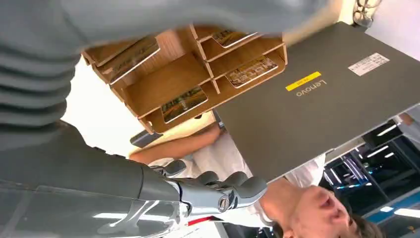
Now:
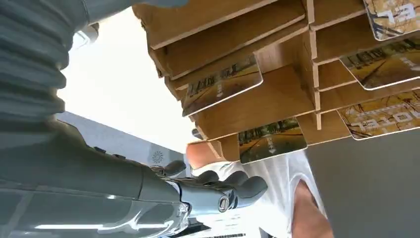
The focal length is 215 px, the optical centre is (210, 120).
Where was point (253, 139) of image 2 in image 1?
[172, 106]
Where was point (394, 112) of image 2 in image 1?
[255, 68]
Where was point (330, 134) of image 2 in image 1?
[226, 95]
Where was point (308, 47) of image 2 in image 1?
[191, 32]
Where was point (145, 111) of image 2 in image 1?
[78, 126]
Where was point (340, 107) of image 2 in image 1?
[226, 73]
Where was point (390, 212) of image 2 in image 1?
[287, 151]
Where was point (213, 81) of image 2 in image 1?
[130, 60]
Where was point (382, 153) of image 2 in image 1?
[275, 114]
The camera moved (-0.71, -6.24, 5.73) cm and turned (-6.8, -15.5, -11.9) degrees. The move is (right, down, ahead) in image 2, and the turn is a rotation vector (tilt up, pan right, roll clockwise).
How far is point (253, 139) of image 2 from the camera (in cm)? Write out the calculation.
Match in image 1: (172, 106)
Lens distortion: small
Corrected for the turn = (172, 106) rotated by (6.8, 15.5, 11.9) degrees = (237, 79)
Disparity in y = 79 − 139 = -60 px
Pixels from centre = 79 − 120 = -41 px
Depth = (focal length × move down − pixels from centre × move ahead) / disparity = (215 × (-6.24) − (-41) × 5.73) / (-60) = (-1341.6 − (-234.93)) / (-60) = -1106.67 / (-60) = 18.4 cm
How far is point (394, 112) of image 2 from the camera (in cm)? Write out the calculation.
Match in image 1: (255, 68)
Lens distortion: small
Corrected for the turn = (255, 68) rotated by (6.8, 15.5, 11.9) degrees = (338, 51)
Disparity in y = 51 − 112 = -61 px
Pixels from centre = 51 − 120 = -69 px
Depth = (focal length × move down − pixels from centre × move ahead) / disparity = (215 × (-6.24) − (-69) × 5.73) / (-61) = (-1341.6 − (-395.37)) / (-61) = -946.23 / (-61) = 15.5 cm
